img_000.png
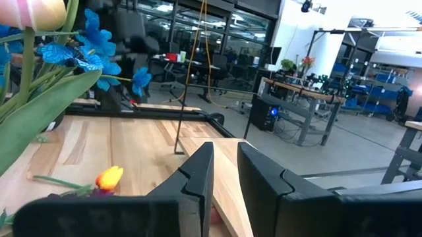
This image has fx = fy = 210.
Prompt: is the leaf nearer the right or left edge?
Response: Left.

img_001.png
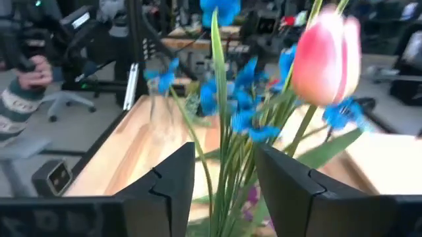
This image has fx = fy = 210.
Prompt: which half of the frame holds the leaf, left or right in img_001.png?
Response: Right.

